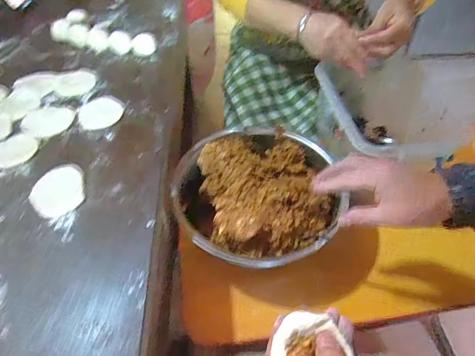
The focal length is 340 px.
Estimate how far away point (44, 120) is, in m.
0.56
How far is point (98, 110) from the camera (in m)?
0.57
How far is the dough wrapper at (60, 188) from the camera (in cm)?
45.7
